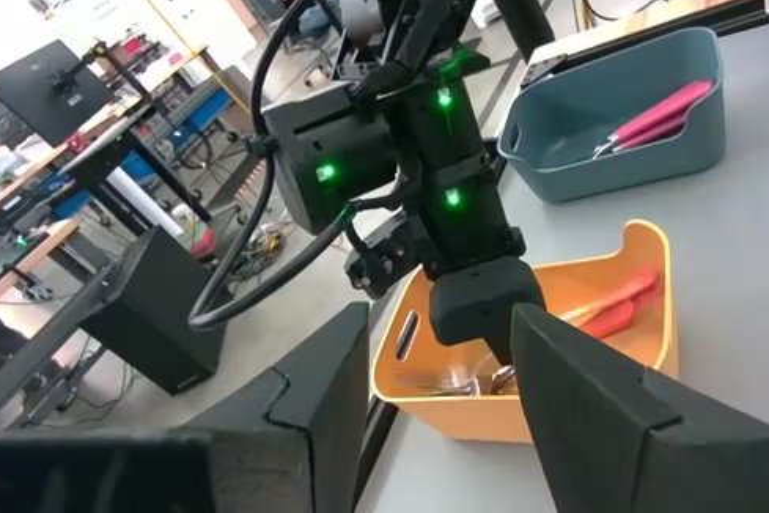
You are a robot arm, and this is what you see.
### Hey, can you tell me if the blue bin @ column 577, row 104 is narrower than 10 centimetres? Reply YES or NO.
NO

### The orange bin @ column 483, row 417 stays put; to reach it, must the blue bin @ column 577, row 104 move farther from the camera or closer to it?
closer

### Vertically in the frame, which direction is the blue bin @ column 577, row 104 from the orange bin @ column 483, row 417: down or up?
up

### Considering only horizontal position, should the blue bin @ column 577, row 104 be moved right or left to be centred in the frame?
left

